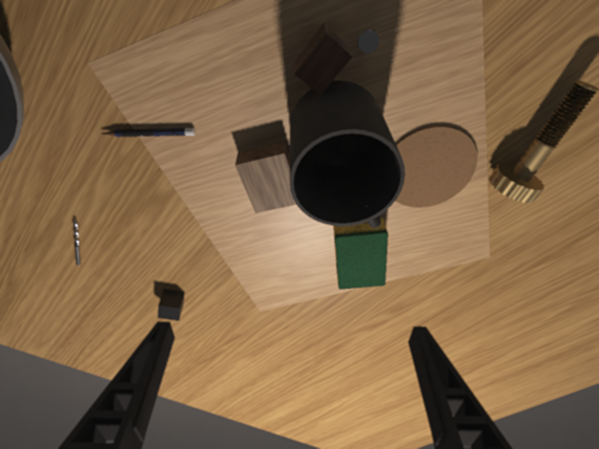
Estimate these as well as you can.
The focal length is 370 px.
Could you estimate how far the bolt seen at <541, 148> is from the camera? Give it in centimetres. A rough figure will do.

34 centimeters

Compare the depth of the block seen at <266, 176> and the coin seen at <368, 41>; which is closer to the camera?

the coin

How far away from the viewer does the sponge seen at <360, 255> sit? Give it in centimetres. A rough figure will do.

44 centimeters

Estimate the distance that separates the mug seen at <343, 162> and the coin seen at <368, 41>. Give it in centimetres. A rough figure will do.

11 centimeters

Need the closer of the mug seen at <343, 162> and the spot at pixel <119, 38> to the camera.

the spot at pixel <119, 38>

I'd like to know the distance between the block seen at <266, 176> and the pen seen at <151, 132>. Give it in centimetres. A rough figure will do.

12 centimeters

How far is the spot at pixel <163, 194> from where the picture was taken? Give it in centimetres. A rough figure will do.

41 centimeters

